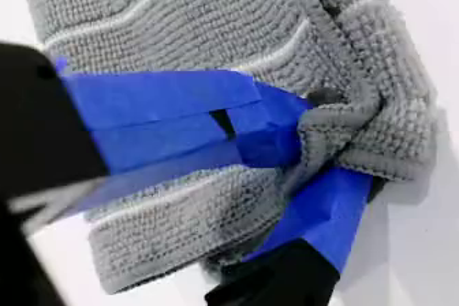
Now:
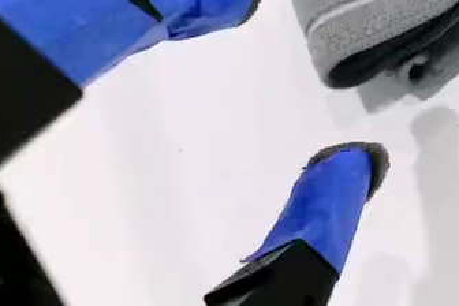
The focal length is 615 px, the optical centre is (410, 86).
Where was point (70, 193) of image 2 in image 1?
out of view
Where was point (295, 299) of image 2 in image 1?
on the gripper
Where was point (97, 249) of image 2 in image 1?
out of view
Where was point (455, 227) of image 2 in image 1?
out of view
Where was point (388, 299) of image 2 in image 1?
out of view
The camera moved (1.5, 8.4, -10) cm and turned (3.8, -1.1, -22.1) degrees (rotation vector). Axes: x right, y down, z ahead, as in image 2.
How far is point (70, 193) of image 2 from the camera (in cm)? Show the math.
In image 1: out of view, so can't triangulate
Estimated depth ~ 29.7 cm
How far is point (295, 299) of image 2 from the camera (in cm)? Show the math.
In image 1: it moves with the camera, so can't triangulate
Estimated depth ~ 9.3 cm
